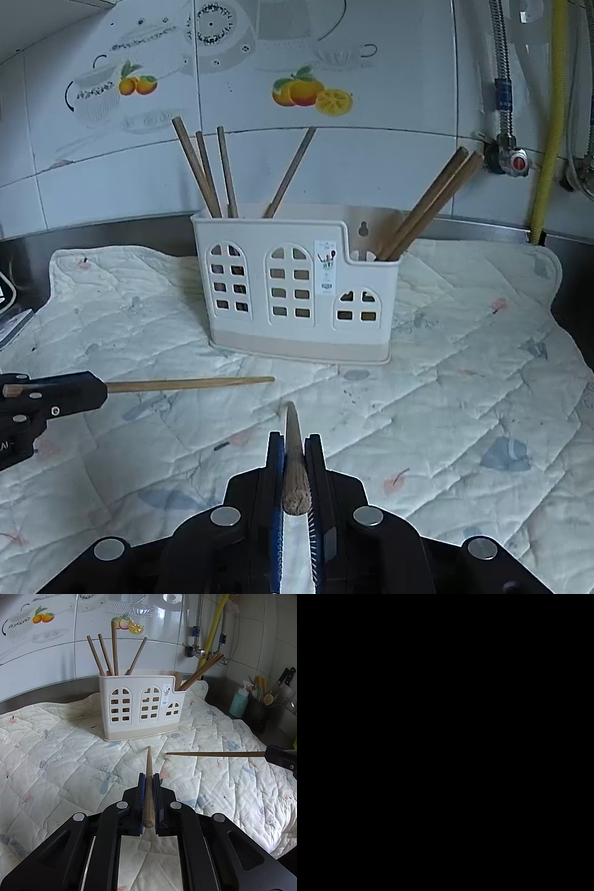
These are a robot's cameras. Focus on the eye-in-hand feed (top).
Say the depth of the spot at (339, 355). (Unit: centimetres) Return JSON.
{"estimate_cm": 36.4}

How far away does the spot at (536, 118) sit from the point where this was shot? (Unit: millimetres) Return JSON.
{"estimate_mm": 379}

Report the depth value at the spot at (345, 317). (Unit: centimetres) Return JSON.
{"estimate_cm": 34.7}

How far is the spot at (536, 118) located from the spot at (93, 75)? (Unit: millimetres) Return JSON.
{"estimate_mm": 622}

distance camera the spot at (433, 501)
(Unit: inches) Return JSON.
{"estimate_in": 8.4}

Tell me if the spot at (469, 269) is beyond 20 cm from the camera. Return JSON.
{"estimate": true}

